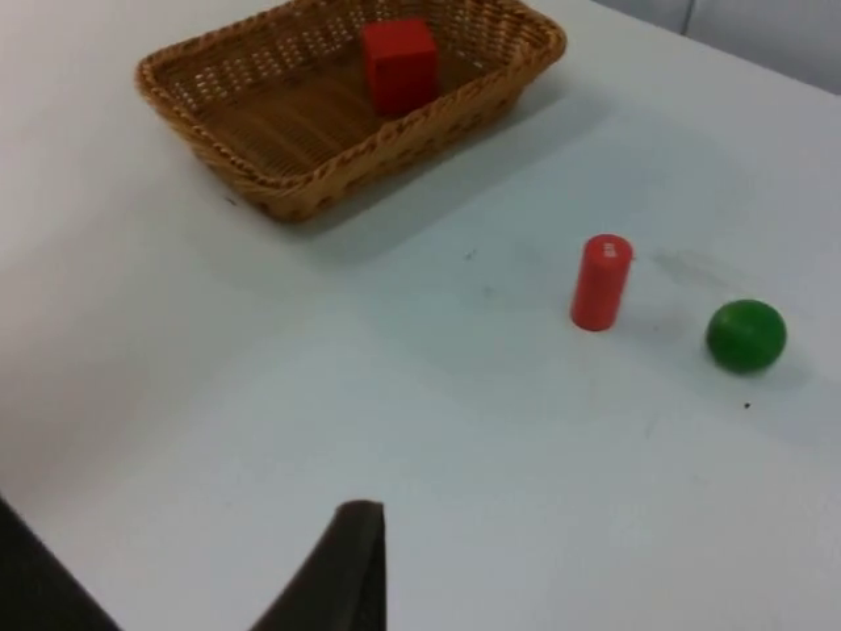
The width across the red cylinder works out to 1.0 inches.
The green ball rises 1.5 inches from the work surface.
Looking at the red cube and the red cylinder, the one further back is the red cube.
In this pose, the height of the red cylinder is 2.4 inches.
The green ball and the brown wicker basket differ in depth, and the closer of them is the green ball.
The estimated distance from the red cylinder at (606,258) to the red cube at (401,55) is 9.4 inches.
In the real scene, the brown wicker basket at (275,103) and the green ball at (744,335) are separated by 15.6 inches, point to point.
